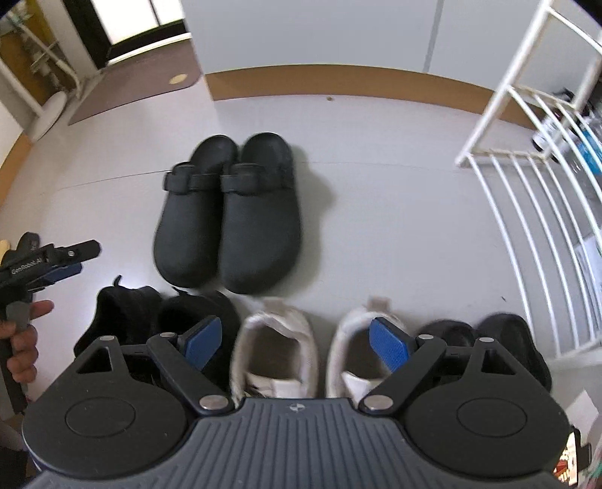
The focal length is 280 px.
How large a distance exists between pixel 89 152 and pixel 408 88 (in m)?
0.85

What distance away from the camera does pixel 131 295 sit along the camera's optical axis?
0.31 metres

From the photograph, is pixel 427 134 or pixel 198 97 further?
pixel 198 97

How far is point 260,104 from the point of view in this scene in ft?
1.87

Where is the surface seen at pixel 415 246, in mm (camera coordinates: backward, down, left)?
(-404, -11, -175)

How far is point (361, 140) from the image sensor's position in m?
0.50

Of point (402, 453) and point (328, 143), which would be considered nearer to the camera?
point (402, 453)

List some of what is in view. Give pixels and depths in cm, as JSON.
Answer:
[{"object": "brown baseboard", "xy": [339, 92], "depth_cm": 56.5}]

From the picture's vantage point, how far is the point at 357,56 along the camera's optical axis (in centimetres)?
45.9

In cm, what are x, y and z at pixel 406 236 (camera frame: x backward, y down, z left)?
(-41.2, -2.7, -16.4)

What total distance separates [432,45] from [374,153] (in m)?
0.28

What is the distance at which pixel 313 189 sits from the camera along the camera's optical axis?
45.9 centimetres

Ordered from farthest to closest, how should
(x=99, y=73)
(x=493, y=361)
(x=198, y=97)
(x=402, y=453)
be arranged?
(x=99, y=73), (x=198, y=97), (x=493, y=361), (x=402, y=453)

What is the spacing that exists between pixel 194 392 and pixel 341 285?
1.110 ft

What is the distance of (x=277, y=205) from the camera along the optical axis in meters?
0.37

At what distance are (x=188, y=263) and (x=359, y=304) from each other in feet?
0.79

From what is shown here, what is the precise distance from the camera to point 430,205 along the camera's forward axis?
1.419 ft

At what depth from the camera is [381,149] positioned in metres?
0.49
